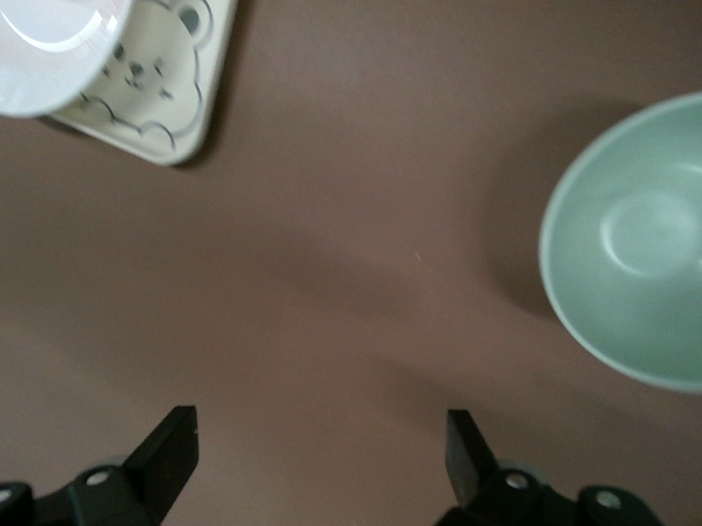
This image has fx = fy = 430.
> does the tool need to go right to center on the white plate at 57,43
nope
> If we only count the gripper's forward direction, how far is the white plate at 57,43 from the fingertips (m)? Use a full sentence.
The forward distance from the fingertips along the gripper's pointing direction to the white plate at 57,43 is 0.174 metres.
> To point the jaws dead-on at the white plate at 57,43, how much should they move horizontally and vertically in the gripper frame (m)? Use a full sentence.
The sideways and vertical offset from the gripper's axis to the white plate at 57,43 is 0.206 metres to the left and 0.205 metres up.
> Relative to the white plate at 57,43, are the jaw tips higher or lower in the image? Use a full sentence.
The jaw tips are lower in the image.
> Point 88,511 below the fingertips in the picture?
Yep.
